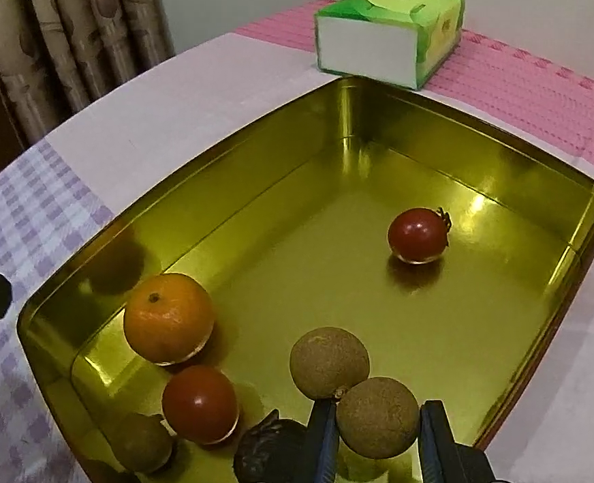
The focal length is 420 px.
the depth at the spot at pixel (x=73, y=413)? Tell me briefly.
14.7 cm or so.
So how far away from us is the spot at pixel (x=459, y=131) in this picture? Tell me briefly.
22.0 cm, roughly.
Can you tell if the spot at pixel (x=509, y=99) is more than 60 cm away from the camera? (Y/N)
N.
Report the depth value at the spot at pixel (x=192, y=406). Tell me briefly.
Estimated at 14.6 cm.
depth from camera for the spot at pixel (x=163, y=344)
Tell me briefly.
16.8 cm from the camera.
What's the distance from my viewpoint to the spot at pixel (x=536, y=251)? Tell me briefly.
The spot at pixel (x=536, y=251) sits about 20.0 cm away.
